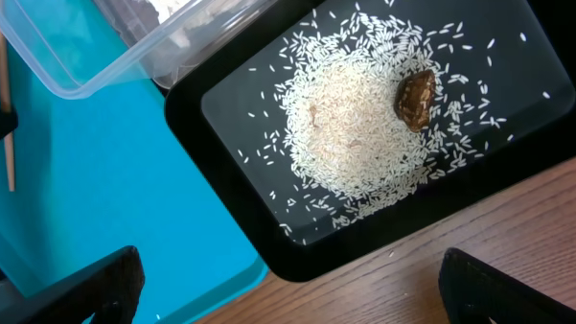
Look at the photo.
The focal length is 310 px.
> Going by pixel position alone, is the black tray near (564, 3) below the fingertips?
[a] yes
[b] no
[b] no
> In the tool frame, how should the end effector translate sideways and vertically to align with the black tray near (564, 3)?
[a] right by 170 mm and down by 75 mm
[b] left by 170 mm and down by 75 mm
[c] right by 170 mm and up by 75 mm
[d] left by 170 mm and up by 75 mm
[c] right by 170 mm and up by 75 mm
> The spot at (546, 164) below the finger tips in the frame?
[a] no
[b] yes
[a] no
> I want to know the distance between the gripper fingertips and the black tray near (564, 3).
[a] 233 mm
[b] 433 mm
[a] 233 mm
